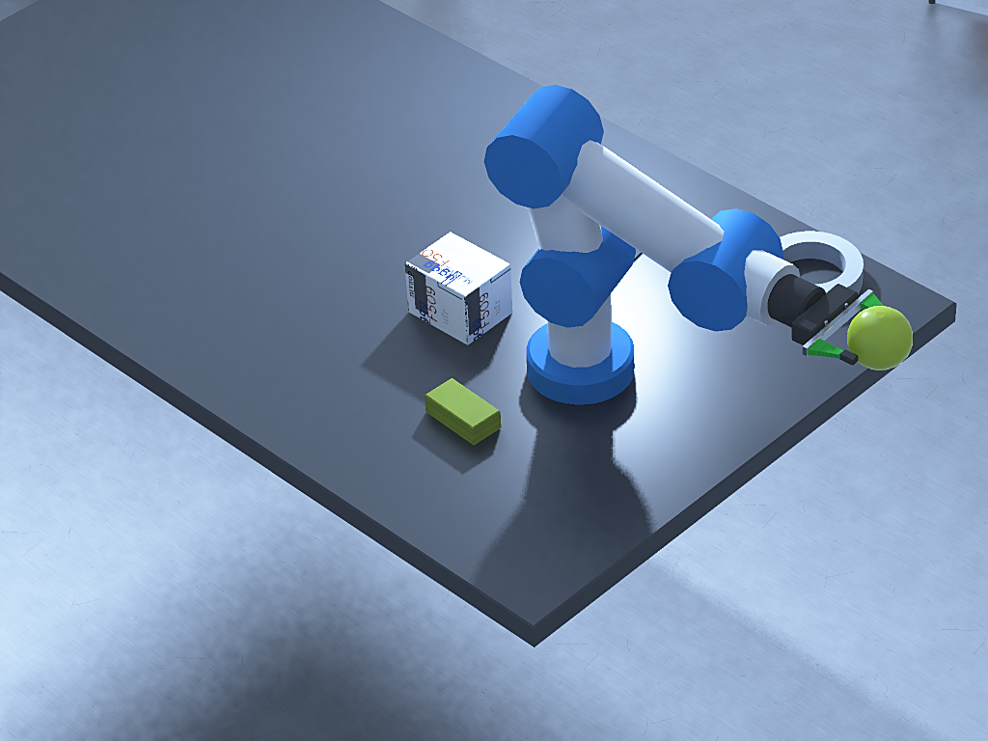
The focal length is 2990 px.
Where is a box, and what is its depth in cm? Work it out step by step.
Pixel: (458, 288)
Edge pixels: (410, 260), (508, 315)
Span in the image = √((508 - 410)² + (315 - 260)²) = 112 px
Real span ≈ 12.4 cm
Depth = focal length · real span / span in the image = 2990 · 12.4 / 112 = 331.0 cm
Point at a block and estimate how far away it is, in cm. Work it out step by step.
Pixel: (462, 411)
Edge pixels: (432, 390), (493, 433)
Span in the image = √((493 - 432)² + (433 - 390)²) = 75 px
Real span ≈ 8.1 cm
Depth = focal length · real span / span in the image = 2990 · 8.1 / 75 = 322.9 cm
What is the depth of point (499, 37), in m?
4.78
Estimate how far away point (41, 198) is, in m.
3.48
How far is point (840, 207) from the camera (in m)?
4.40
